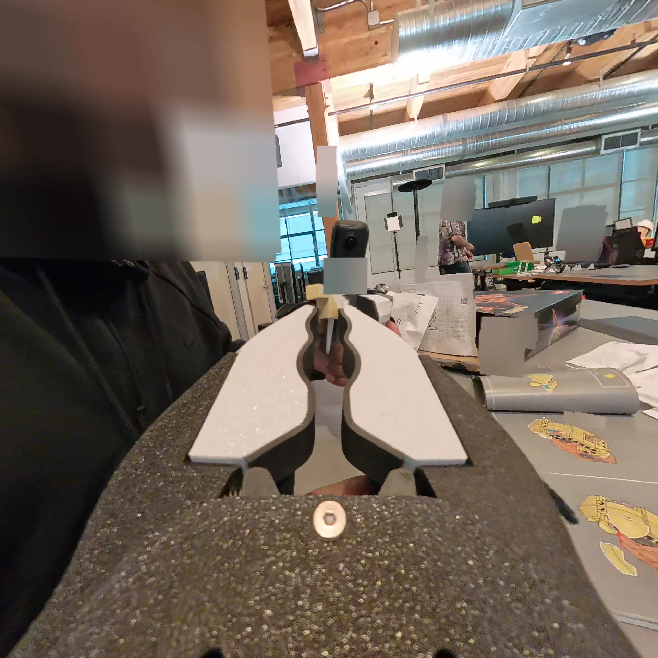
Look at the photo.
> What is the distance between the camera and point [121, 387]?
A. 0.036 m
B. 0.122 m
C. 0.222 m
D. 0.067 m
C
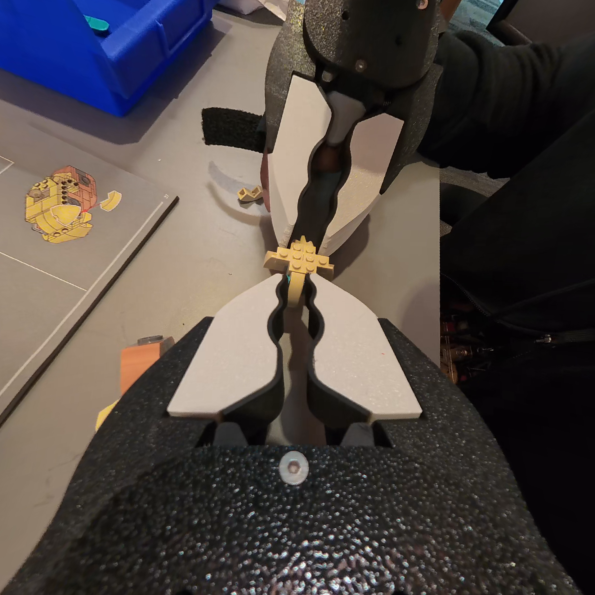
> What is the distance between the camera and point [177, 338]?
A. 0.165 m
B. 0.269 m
A
